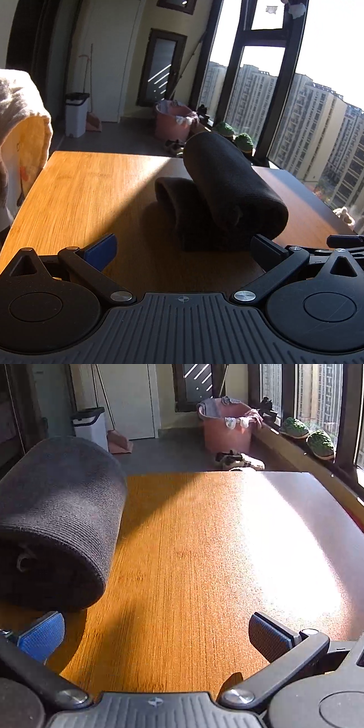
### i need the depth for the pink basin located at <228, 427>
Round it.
174 centimetres.

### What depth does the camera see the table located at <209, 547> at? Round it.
23 centimetres.

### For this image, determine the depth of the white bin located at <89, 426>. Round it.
171 centimetres.

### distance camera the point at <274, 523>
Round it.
26 centimetres.

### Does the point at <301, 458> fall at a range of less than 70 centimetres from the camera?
No.

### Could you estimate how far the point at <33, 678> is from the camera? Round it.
6 centimetres.

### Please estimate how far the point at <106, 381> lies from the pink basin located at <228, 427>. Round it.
113 centimetres.

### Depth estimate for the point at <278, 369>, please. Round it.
177 centimetres.

